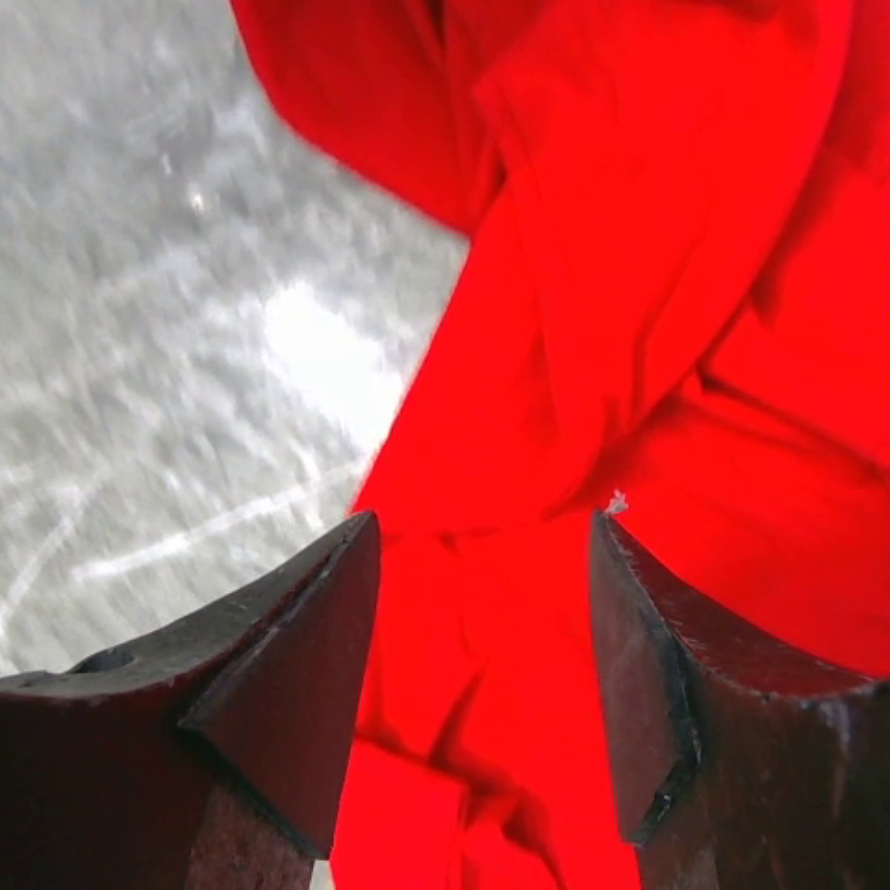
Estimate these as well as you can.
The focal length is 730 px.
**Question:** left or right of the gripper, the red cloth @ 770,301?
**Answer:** right

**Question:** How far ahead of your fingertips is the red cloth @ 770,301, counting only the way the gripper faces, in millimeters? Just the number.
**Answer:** 94

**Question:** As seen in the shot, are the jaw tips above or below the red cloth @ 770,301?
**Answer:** below

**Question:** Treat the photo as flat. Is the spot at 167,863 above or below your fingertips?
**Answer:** below

